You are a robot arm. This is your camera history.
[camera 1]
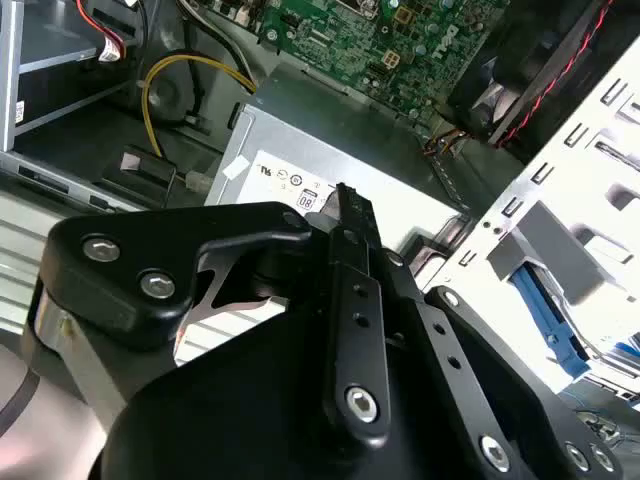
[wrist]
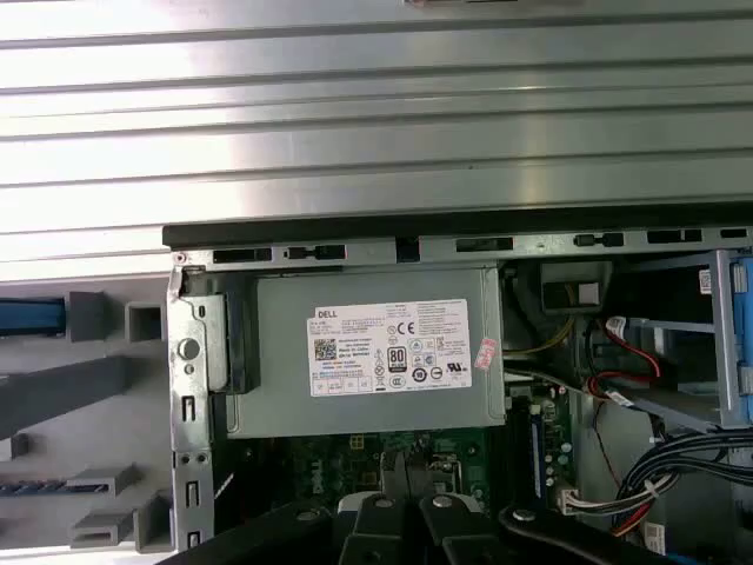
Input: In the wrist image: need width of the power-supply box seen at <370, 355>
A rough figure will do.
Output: It's about 4 inches across.
